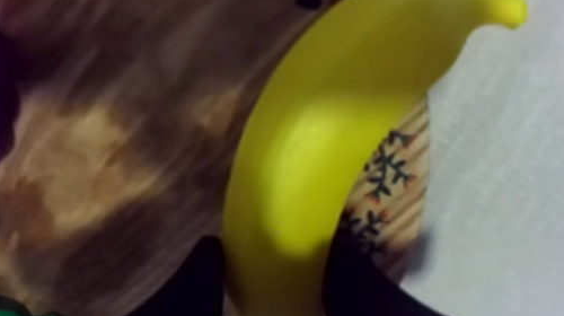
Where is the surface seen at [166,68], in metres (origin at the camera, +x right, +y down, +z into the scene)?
(-0.039, -0.030, 0.142)

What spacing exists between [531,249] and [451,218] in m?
0.057

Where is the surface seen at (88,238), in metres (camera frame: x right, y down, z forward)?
(-0.076, 0.032, 0.158)

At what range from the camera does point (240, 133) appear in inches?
5.94

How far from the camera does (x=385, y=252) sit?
163mm

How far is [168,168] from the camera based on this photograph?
153 millimetres

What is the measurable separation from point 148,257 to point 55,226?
0.131ft

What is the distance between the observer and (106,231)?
0.158 m

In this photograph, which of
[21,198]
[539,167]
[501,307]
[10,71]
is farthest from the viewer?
[501,307]

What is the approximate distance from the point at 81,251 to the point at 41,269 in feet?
0.076

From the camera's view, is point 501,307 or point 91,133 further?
point 501,307

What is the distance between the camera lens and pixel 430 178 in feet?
0.553

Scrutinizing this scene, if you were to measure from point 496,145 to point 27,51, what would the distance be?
7.37 inches

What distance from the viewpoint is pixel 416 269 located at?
0.181m

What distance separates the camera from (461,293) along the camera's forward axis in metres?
0.190

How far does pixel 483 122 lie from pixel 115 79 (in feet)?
0.465

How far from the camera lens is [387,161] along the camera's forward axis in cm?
15.1

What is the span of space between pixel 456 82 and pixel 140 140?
4.72 inches

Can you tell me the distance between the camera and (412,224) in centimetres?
15.9

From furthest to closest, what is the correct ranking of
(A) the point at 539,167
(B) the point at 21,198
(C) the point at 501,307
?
(C) the point at 501,307, (A) the point at 539,167, (B) the point at 21,198

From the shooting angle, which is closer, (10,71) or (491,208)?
(10,71)

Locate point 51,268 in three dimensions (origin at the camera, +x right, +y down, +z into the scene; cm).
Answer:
(-9.6, 4.6, 16.0)
